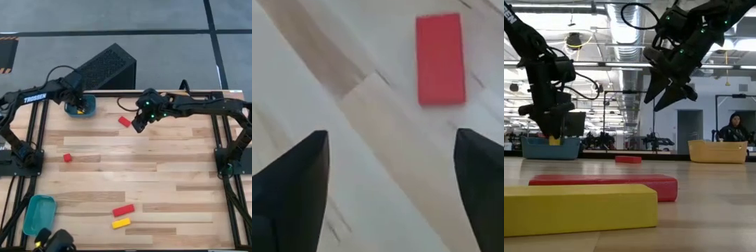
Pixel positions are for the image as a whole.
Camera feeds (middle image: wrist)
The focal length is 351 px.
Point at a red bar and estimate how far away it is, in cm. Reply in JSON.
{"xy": [440, 59], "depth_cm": 23.0}
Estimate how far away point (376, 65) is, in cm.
25.8
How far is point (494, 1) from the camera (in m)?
0.244
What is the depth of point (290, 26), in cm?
28.9
